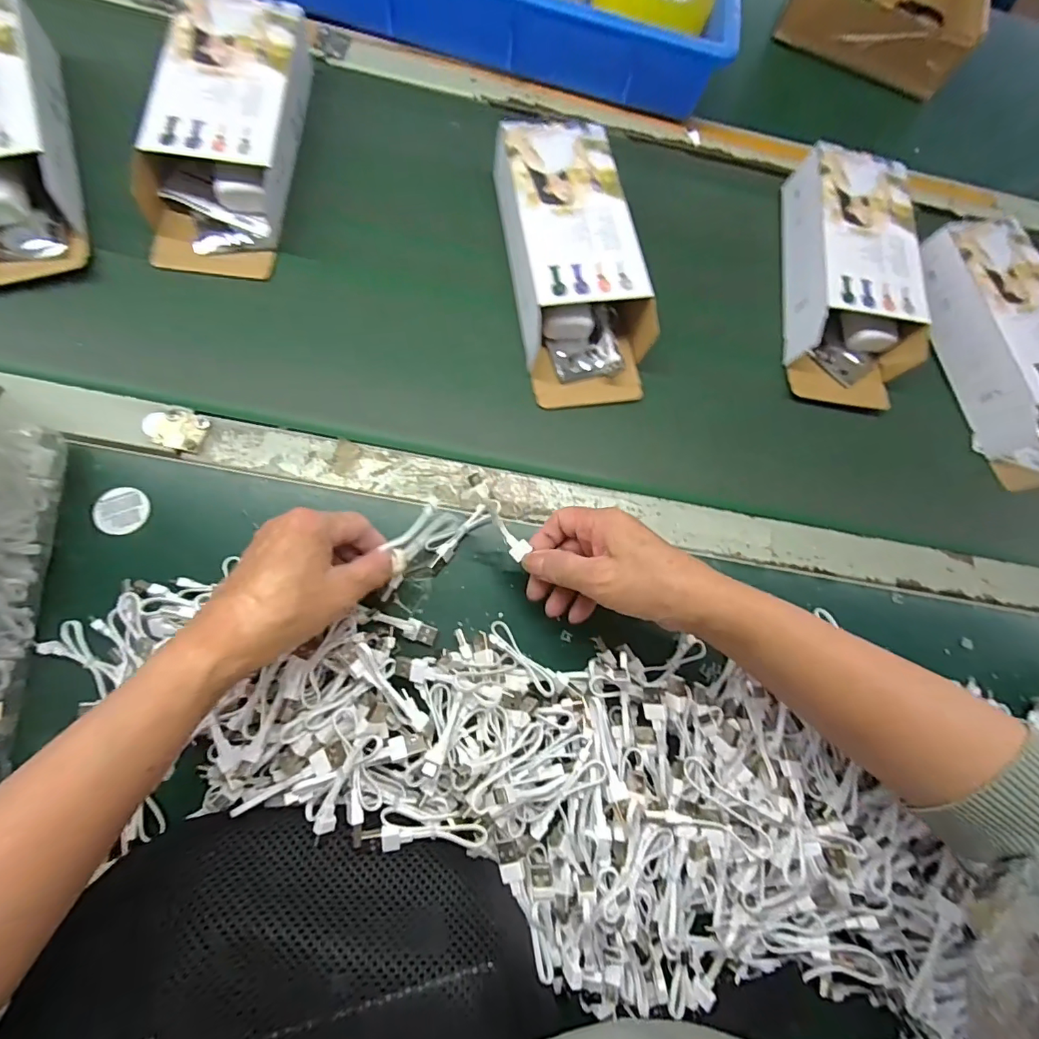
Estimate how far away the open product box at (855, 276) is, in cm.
47.4
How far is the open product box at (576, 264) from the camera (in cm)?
43.9
